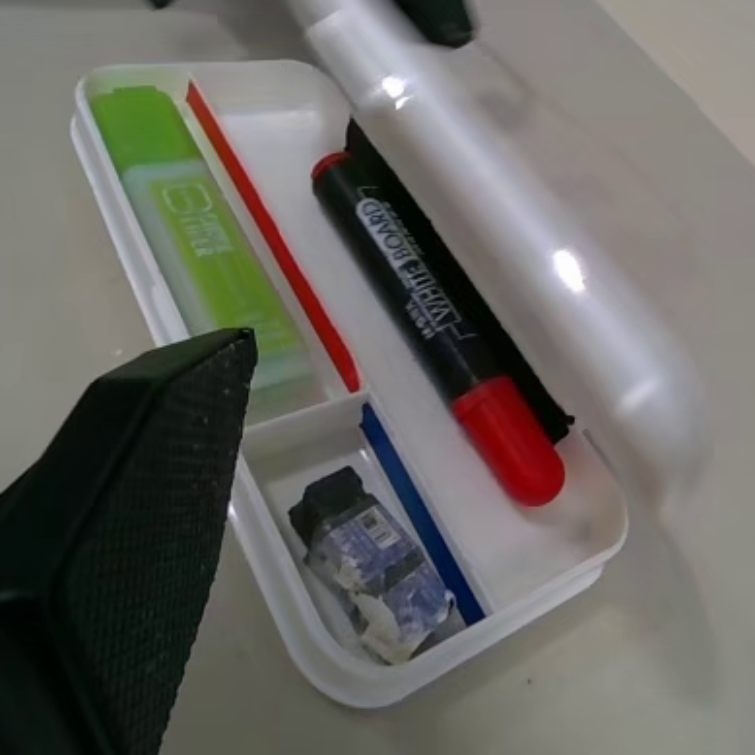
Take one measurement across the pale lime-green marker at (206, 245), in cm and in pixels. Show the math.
Physical size ≈ 2.7 cm
Edge pixels: (162, 270), (239, 228)
Size in the image = √((239 - 162)² + (270 - 228)²) = 88 px
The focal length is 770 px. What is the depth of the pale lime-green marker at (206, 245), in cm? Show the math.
Distance = focal length × physical size / size in the image = 770 × 2.7 / 88 = 23.6 cm
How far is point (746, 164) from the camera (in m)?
0.430
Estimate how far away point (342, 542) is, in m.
0.182
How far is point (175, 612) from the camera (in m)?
0.074
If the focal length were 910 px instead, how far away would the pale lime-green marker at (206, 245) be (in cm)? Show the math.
Distance = focal length × physical size / size in the image = 910 × 2.7 / 88 = 27.9 cm
